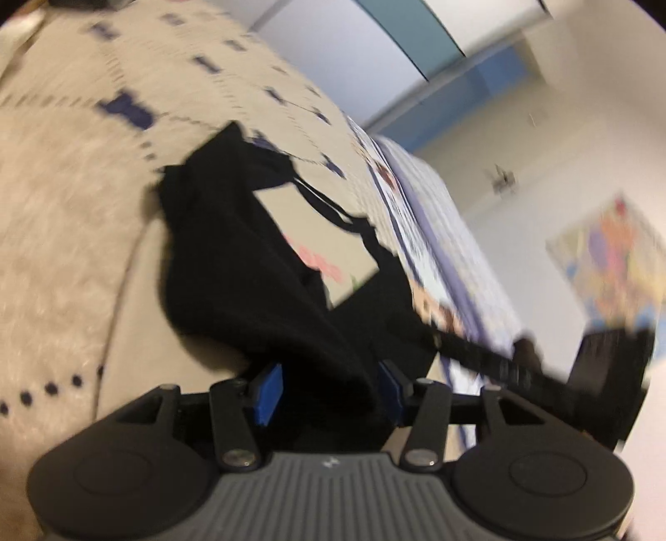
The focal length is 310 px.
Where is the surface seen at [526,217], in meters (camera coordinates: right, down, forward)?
(1.300, -0.505, 1.737)

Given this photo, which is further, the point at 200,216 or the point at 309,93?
the point at 309,93

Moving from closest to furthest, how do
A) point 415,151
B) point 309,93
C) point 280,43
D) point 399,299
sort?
point 399,299 → point 309,93 → point 280,43 → point 415,151

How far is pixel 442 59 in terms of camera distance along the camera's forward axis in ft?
4.307

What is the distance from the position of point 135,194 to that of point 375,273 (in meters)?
0.295

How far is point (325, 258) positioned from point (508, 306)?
859 mm

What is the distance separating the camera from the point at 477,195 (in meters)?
1.955

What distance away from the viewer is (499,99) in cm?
205.7

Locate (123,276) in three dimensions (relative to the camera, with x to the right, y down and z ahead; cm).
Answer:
(-10.9, -0.9, 13.8)

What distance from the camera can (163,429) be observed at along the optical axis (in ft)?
0.212

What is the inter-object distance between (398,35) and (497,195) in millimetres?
1235

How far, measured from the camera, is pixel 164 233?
16.5 cm

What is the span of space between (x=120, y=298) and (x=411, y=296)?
14.93 inches

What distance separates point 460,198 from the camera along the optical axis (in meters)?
2.042

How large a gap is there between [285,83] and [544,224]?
1.778 metres

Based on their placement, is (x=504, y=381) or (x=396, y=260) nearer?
(x=504, y=381)

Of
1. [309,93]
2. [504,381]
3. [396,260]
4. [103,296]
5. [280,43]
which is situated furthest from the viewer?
[280,43]

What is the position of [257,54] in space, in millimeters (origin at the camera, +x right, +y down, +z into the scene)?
(-209, -673, 668)

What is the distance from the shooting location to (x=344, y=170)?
0.604 m

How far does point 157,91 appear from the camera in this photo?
0.241 metres

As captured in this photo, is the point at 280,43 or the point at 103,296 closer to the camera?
the point at 103,296

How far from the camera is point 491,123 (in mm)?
2048

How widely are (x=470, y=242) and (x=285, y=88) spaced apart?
90.9 centimetres
